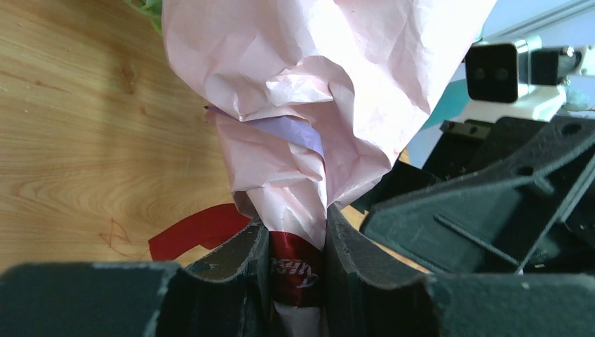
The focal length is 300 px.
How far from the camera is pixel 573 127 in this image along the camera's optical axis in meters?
0.148

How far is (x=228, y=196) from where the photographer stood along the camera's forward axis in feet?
1.110

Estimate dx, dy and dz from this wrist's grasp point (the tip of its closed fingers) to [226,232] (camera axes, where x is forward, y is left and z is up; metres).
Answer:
(0.019, 0.041, -0.016)

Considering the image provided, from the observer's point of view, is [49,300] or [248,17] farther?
[248,17]

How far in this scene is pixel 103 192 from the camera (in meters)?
0.241

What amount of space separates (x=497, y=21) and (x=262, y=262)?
1005 millimetres

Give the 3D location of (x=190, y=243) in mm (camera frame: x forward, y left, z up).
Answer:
(181, 67, -43)

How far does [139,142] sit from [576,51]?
33.4 cm

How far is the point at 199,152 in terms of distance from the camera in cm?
32.2

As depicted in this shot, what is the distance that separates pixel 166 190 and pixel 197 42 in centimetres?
20.2

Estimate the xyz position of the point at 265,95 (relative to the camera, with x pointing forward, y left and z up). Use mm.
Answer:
(109, 13, 27)

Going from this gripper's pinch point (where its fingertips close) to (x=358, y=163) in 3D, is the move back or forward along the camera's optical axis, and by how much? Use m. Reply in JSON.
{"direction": "back", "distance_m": 0.027}

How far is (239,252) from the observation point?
8.5 cm

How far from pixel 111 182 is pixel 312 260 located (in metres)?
0.212

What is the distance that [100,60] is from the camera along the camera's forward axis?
262 mm

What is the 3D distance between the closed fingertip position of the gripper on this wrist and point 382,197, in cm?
10.7

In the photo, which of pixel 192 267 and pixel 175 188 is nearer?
pixel 192 267

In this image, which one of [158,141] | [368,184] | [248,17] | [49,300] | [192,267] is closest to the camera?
[49,300]

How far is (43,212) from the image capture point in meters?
0.209

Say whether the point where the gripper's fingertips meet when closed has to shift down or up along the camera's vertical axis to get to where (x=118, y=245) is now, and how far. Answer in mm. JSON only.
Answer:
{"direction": "down", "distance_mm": 42}

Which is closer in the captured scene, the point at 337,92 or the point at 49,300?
the point at 49,300

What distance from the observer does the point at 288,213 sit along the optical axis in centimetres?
11.3

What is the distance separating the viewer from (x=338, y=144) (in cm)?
12.0

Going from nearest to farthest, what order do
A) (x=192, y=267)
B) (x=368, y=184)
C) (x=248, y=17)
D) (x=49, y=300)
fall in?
(x=49, y=300)
(x=192, y=267)
(x=248, y=17)
(x=368, y=184)

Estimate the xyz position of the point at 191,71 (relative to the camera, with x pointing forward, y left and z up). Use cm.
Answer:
(11.6, 4.3, 3.8)

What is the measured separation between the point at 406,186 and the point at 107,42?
0.942 feet

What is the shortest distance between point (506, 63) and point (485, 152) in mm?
64
